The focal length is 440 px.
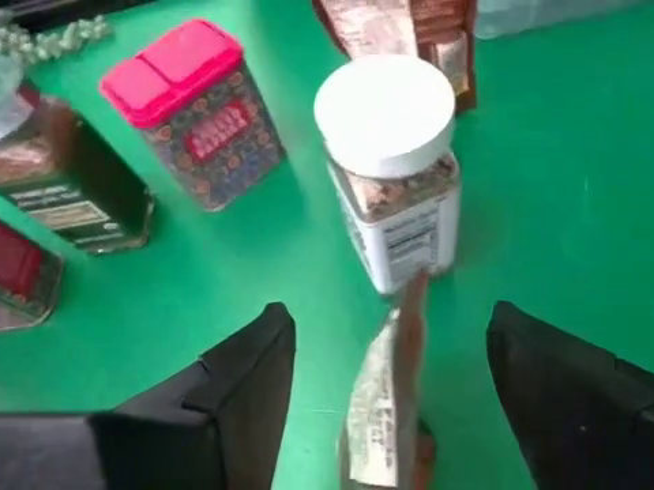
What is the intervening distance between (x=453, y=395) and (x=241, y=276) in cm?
12.9

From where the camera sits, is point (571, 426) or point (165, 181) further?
point (165, 181)

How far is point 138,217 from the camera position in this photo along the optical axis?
0.27m

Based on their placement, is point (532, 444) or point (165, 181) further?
point (165, 181)

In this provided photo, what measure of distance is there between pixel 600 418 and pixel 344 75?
13.3cm

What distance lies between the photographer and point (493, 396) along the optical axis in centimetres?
19.3

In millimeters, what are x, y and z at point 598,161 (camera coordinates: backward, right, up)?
(-242, 154, 48)

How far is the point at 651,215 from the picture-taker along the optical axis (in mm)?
219

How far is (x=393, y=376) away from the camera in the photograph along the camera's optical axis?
9.8 cm

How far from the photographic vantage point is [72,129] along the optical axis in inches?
8.83

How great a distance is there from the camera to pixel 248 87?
240 mm

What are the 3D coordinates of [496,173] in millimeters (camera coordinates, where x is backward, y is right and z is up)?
(-252, 99, 42)

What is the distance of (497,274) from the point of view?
0.22 m

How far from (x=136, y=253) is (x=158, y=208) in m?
0.03

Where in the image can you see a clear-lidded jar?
(19, 150)

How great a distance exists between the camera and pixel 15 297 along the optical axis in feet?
0.80

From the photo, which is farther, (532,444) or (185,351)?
(185,351)

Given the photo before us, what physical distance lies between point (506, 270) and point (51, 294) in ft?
0.85

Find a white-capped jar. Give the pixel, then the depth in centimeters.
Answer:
[384, 162], 14.3 centimeters
